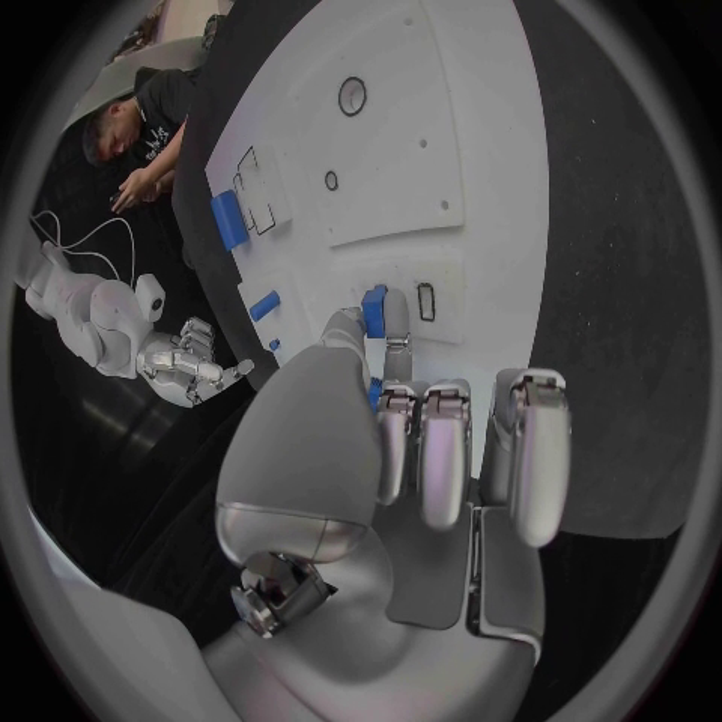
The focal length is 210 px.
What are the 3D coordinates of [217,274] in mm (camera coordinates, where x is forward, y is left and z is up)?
(369, 318, 151)

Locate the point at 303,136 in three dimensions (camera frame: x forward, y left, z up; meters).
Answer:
(0.121, 0.047, 0.142)

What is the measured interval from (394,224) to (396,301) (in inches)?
1.63

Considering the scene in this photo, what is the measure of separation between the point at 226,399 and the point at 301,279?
118.9 centimetres

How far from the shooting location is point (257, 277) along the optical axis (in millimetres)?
264

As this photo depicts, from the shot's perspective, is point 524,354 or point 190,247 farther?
point 190,247

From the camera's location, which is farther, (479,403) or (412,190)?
(479,403)

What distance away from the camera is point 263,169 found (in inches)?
5.62

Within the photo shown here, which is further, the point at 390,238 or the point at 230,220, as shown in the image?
the point at 230,220

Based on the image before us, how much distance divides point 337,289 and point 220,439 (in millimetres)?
1181

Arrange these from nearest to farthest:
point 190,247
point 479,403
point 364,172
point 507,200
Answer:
1. point 507,200
2. point 364,172
3. point 479,403
4. point 190,247

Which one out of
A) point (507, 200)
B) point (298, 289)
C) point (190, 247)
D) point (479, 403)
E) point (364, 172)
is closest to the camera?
point (507, 200)

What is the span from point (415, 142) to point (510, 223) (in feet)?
0.215

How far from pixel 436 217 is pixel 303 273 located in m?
0.149

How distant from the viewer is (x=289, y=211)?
172 millimetres

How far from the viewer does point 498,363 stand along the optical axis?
0.443 feet

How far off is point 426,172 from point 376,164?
1.28 inches

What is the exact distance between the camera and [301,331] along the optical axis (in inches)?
9.73

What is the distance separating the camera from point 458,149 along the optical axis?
0.270 feet

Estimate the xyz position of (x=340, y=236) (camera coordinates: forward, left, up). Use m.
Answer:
(0.150, 0.017, 0.078)

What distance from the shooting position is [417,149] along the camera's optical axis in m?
0.090

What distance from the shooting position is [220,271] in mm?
353

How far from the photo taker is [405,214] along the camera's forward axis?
0.378 feet
